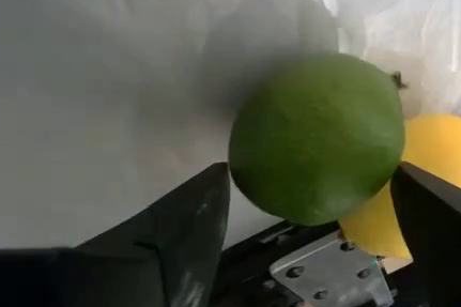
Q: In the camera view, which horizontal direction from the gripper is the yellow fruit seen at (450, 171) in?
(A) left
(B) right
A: B
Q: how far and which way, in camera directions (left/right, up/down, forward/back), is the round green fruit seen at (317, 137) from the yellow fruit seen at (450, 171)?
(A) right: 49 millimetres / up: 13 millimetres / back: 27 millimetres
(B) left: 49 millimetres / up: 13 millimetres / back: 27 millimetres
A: B
